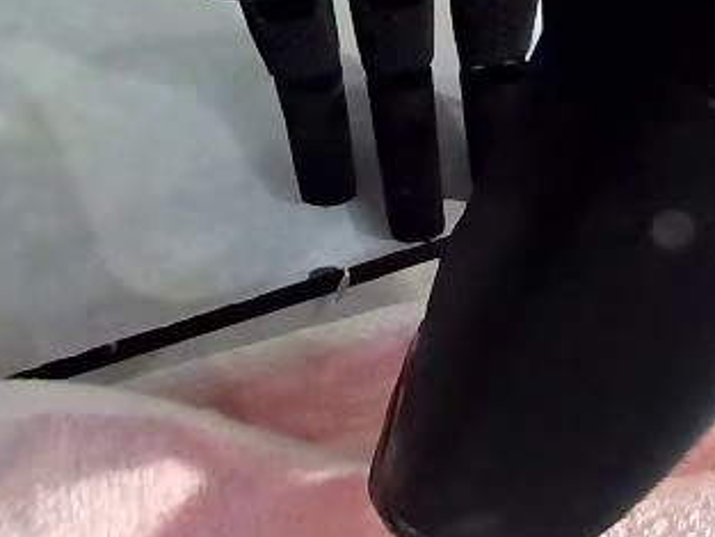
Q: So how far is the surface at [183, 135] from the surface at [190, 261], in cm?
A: 3.7
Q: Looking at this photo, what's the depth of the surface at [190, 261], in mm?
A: 215
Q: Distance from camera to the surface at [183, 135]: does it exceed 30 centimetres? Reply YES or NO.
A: NO
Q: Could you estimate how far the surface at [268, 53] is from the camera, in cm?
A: 13.9
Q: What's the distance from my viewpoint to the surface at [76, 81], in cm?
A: 21.0
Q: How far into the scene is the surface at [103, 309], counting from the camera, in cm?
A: 21.7
